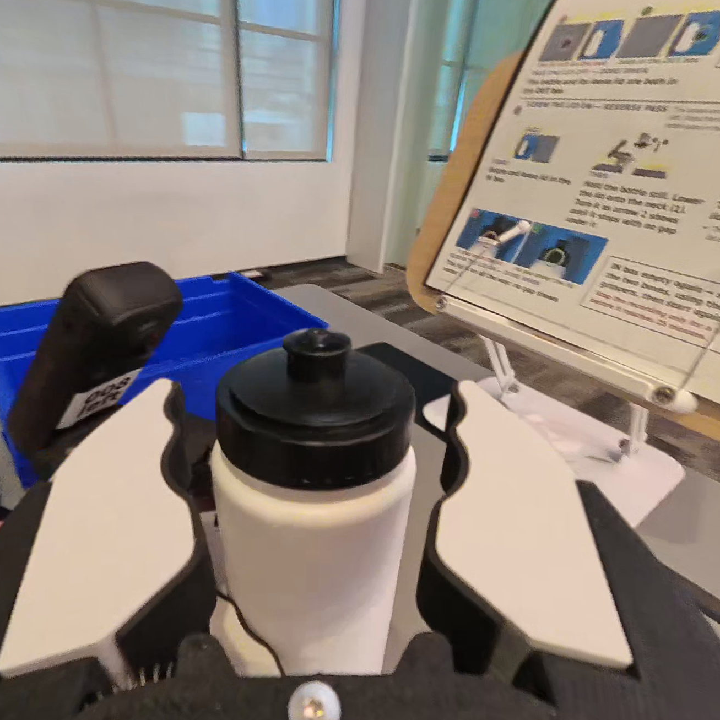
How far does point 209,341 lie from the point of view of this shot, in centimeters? 59.1
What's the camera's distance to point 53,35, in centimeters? 219.8
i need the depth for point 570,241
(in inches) 14.9
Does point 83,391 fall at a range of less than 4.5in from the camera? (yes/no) No.
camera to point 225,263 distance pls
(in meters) 3.143
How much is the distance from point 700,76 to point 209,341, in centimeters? 52.6
